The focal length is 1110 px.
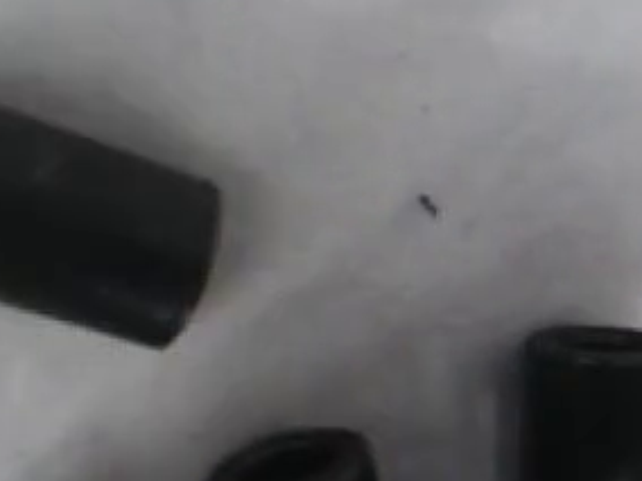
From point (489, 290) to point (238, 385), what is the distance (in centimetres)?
3.4

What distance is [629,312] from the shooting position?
0.146 m

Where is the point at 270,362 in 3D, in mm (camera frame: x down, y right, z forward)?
(14, -6, 130)

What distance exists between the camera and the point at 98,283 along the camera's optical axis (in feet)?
0.344

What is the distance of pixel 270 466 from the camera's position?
0.405 feet

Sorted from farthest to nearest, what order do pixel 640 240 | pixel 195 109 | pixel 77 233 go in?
pixel 640 240 > pixel 195 109 > pixel 77 233

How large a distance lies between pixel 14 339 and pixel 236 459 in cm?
2.8

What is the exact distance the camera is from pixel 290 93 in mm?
127

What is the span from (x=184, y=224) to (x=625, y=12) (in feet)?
0.214

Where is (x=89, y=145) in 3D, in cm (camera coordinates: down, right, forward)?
(-0.9, -2.3, 10.9)

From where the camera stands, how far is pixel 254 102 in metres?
0.126

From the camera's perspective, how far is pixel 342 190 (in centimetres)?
13.1

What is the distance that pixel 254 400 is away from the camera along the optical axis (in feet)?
0.427

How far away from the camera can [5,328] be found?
120mm

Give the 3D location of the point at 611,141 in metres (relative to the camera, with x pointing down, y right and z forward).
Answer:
(-0.012, 0.036, 0.142)

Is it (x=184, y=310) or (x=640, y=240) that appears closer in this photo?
(x=184, y=310)

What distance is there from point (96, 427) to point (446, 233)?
4.8 cm

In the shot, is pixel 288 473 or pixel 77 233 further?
pixel 288 473

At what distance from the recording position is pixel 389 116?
13.2cm

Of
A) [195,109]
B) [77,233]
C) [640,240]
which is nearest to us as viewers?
[77,233]

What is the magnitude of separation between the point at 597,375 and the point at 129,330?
5.1 centimetres

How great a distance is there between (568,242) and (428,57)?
0.030m

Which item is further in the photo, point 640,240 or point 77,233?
point 640,240
